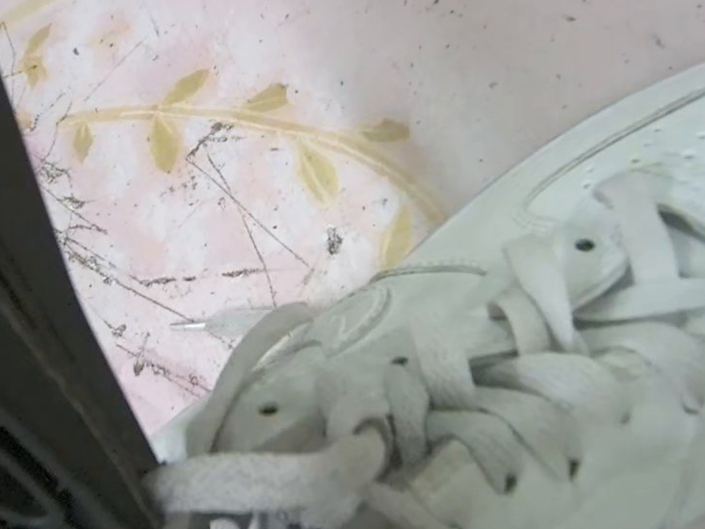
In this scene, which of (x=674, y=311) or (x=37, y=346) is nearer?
(x=37, y=346)

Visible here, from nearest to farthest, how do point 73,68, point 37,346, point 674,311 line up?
point 37,346 → point 674,311 → point 73,68

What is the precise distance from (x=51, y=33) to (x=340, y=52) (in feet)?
0.581

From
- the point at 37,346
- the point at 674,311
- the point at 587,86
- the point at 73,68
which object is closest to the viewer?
the point at 37,346

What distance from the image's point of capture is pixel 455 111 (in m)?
0.245

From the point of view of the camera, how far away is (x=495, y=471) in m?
0.117

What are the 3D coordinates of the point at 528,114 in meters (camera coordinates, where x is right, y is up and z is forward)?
(0.061, 0.051, 0.236)

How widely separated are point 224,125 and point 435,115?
0.303 feet

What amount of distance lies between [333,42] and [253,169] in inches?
2.41

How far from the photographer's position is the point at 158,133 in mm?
287

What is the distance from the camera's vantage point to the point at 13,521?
0.097 meters

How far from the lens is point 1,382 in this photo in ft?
0.260

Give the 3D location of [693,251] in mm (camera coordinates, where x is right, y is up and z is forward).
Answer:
(71, 3, 147)

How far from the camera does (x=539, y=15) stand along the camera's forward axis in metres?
0.245

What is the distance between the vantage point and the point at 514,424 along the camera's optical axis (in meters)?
0.120

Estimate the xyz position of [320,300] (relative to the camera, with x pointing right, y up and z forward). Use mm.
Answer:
(-13, -11, 239)

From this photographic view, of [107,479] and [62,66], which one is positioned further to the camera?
[62,66]

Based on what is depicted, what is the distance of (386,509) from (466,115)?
0.167 m

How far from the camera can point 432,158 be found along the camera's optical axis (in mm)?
242

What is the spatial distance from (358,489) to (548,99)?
6.79 inches

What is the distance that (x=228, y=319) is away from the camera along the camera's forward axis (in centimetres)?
24.1

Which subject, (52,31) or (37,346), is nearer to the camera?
(37,346)

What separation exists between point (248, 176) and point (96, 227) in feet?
0.253
